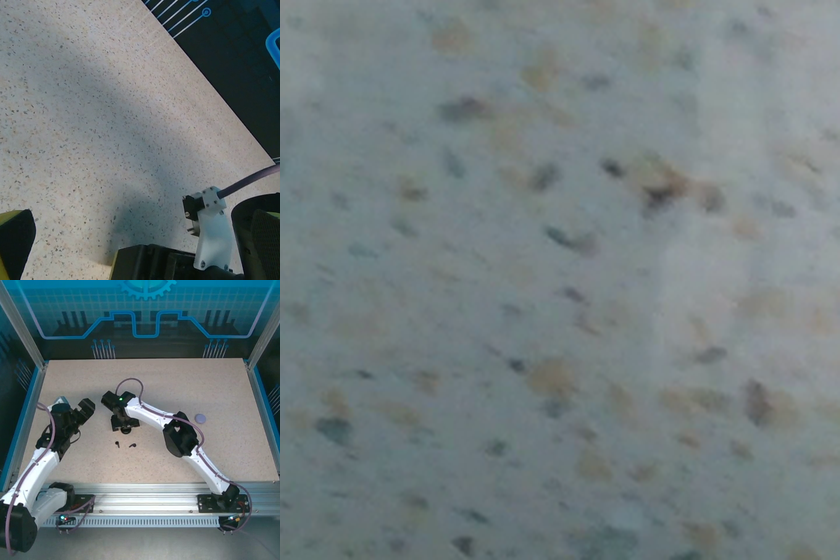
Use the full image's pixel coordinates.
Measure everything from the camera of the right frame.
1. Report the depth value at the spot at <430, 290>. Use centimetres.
8.3 centimetres
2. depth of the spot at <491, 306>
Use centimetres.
8.4 centimetres
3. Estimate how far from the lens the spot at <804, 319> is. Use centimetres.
8.5 centimetres
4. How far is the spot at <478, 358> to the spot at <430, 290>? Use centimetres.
0.7 centimetres
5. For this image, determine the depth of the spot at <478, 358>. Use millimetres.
84 millimetres
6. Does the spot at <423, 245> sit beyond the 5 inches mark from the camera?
No
